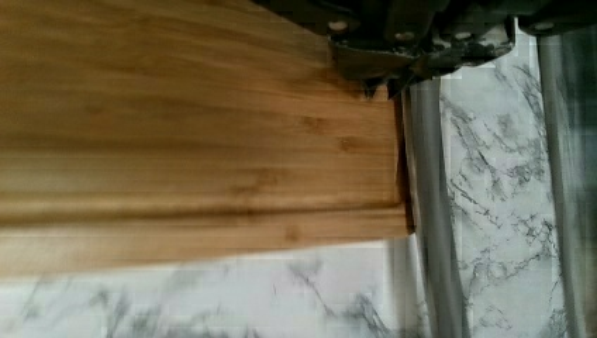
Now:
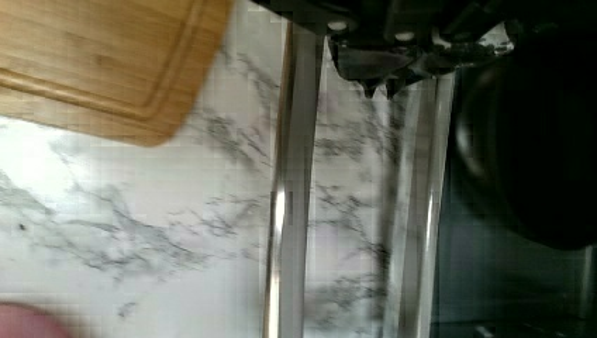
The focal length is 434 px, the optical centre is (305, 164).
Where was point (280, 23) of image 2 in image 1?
hidden
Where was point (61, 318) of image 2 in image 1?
out of view
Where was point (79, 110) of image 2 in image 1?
[337, 217]
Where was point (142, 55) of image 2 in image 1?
[381, 124]
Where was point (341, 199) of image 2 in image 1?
[537, 227]
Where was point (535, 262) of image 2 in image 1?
out of view
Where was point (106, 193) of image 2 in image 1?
[354, 307]
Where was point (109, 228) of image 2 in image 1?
out of view
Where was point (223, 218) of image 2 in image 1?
hidden
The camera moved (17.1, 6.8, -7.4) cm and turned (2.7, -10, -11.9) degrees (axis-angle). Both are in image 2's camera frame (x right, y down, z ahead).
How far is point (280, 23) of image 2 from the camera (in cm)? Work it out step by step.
In image 1: hidden, so can't triangulate
Estimated depth ≈ 32.2 cm
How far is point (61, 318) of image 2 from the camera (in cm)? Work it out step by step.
In image 1: out of view, so can't triangulate
Estimated depth ≈ 26.9 cm
